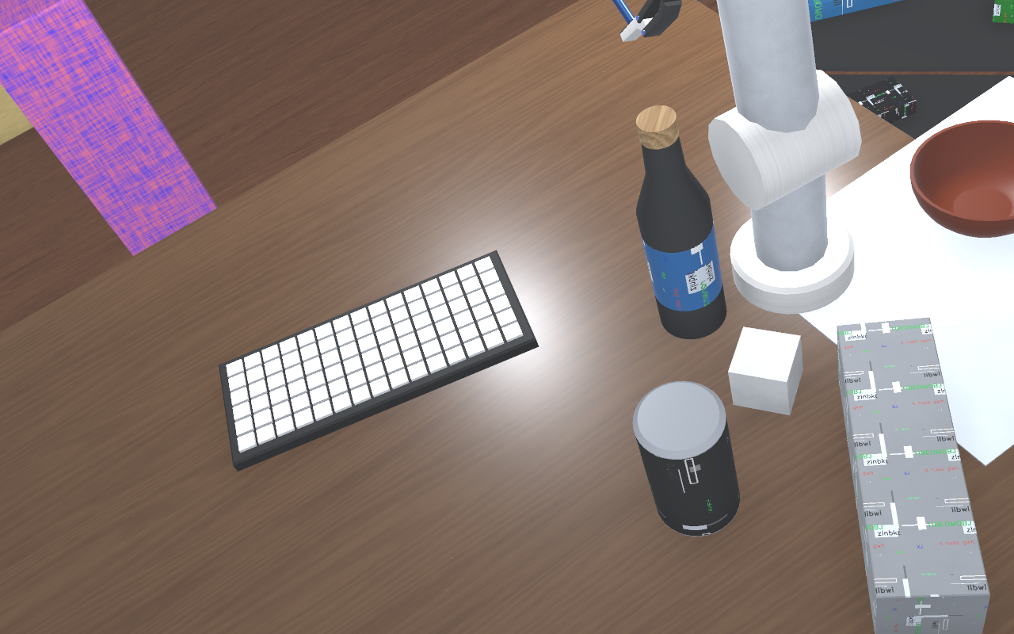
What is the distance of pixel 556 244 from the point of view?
41.37 inches

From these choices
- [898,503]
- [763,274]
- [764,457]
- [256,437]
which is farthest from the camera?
[256,437]

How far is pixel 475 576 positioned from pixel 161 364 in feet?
1.459

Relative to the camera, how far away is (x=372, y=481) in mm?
924

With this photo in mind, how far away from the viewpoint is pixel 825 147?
80.1 centimetres

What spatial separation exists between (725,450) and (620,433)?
0.514 ft

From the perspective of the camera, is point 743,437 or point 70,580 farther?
point 70,580

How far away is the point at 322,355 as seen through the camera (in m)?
1.012

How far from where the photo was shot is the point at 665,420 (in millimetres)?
741

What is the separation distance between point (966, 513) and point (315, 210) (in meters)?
0.755

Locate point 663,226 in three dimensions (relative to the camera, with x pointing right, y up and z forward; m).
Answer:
(0.124, 0.072, 0.830)

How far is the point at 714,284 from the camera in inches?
35.15

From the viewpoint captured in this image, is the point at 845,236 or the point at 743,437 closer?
the point at 743,437

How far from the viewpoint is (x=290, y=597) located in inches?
34.27

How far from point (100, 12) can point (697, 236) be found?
301.3 cm

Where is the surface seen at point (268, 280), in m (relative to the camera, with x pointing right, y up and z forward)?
(-0.257, 0.040, 1.127)

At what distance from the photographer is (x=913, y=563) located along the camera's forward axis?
0.682 meters
